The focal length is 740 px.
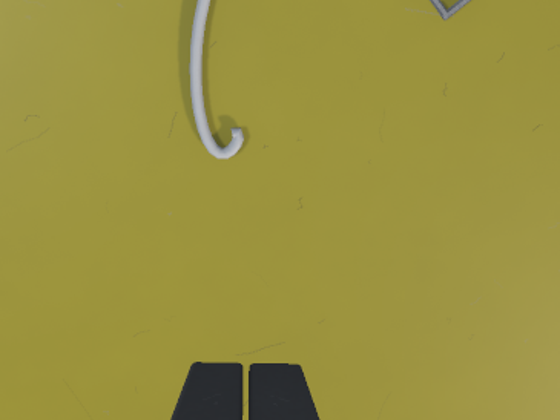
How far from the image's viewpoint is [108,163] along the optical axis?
1.244 feet

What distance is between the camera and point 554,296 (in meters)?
0.424

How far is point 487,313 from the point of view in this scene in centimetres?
42.6

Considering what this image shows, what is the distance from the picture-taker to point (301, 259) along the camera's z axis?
407 mm

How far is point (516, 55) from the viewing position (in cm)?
36.9

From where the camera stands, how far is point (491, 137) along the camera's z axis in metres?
0.385
